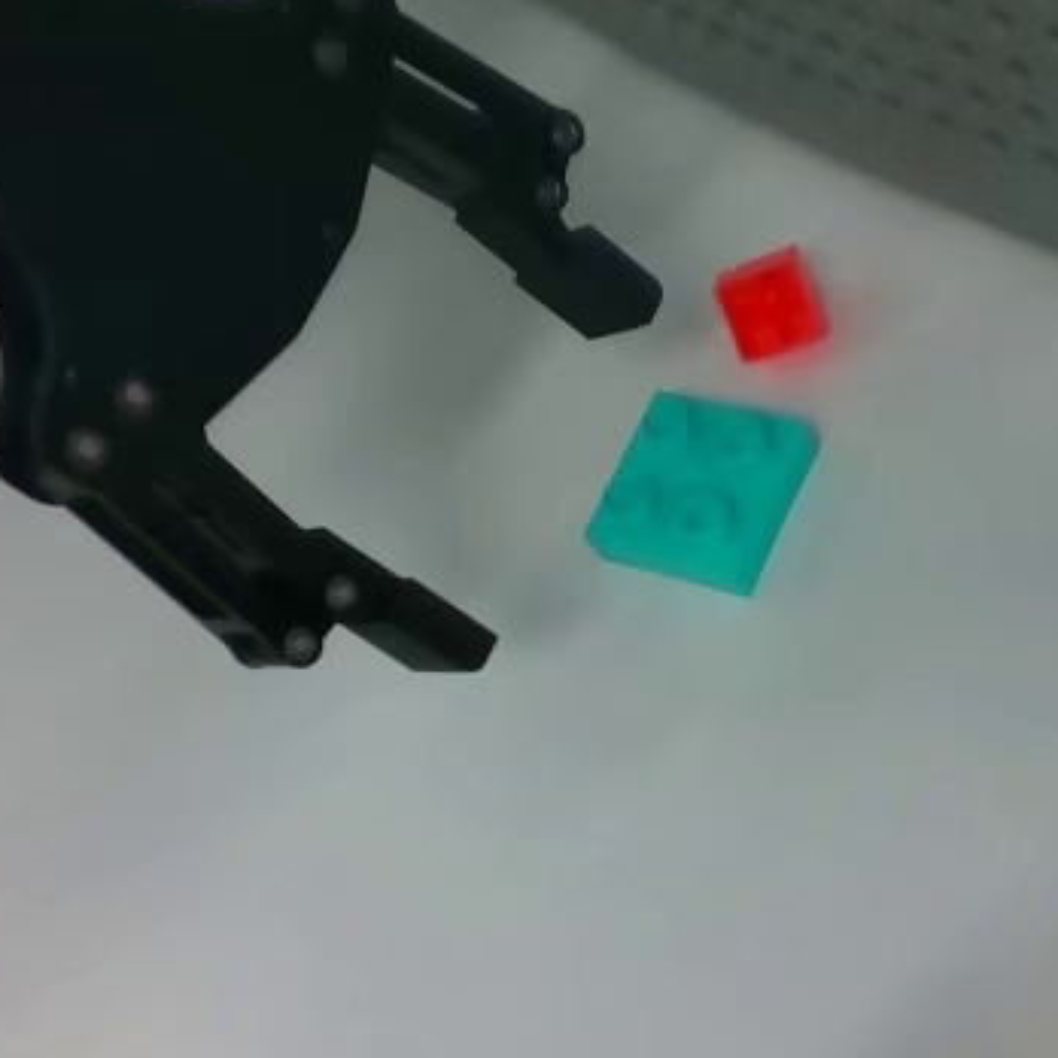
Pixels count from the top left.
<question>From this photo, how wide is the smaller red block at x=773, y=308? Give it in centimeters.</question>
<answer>approximately 1.7 centimeters</answer>
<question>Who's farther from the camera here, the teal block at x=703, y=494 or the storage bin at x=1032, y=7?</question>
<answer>the teal block</answer>
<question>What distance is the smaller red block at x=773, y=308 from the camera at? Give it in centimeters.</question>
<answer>approximately 32.8 centimeters</answer>
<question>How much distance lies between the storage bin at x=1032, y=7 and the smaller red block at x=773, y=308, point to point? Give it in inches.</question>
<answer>approximately 3.6 inches</answer>
